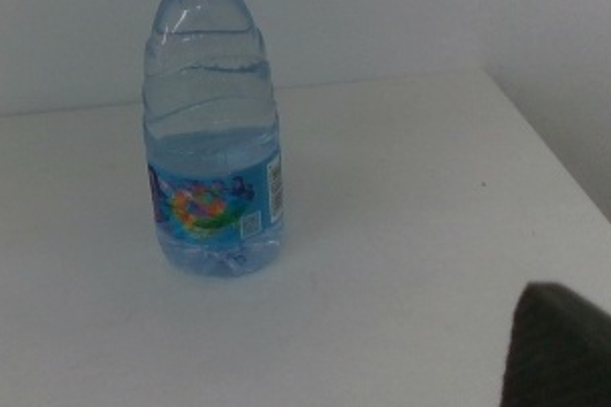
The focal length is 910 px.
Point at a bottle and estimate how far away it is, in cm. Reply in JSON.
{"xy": [209, 90], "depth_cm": 40.9}
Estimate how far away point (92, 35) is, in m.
0.648
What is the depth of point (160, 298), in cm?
44.1
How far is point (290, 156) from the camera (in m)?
0.560
